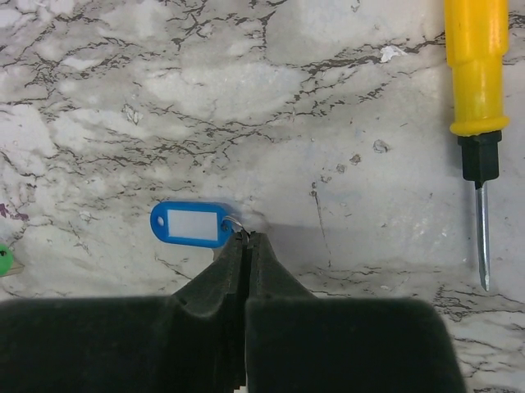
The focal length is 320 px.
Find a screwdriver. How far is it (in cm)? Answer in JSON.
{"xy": [477, 24], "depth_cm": 10.8}
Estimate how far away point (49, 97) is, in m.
0.170
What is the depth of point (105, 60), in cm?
15.8
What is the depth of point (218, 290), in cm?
8.1
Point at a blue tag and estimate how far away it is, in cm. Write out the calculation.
Location: (198, 224)
Endpoints: (189, 245), (194, 202)
Size in the image = sqrt((194 - 189)^2 + (245 - 202)^2) = 43 px
Actual size ≈ 2.3 cm
Distance = focal length * actual size / size in the image = 320 * 2.3 / 43 = 17.1 cm
